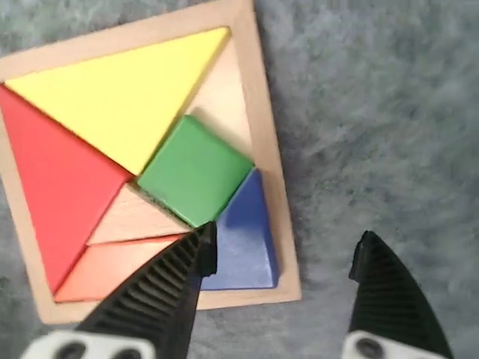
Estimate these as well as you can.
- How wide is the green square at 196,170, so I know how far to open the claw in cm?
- 3 cm
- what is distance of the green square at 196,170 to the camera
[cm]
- 14 cm
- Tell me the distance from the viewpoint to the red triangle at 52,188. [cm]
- 15 cm
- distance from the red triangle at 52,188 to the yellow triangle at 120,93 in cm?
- 5 cm
